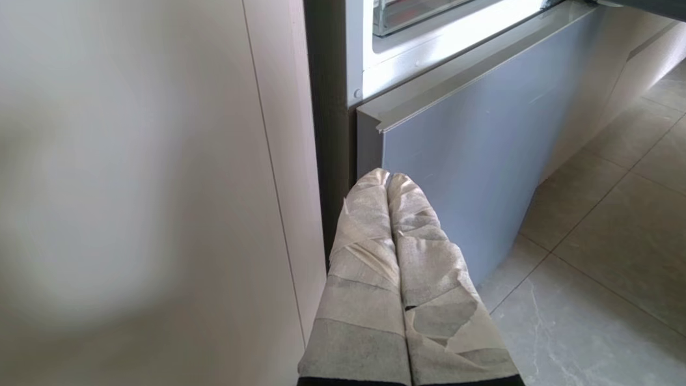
Looking through the camera, the spot at (634, 375) is about 106.8 centimeters away.
Looking through the camera, the spot at (562, 365) is about 109.2 centimeters away.
Looking through the camera, the spot at (274, 294) is about 66.4 centimeters away.
Looking through the camera, the spot at (204, 124) is about 41.5 centimeters away.
Looking through the camera, the spot at (667, 42) is about 172.9 centimeters away.
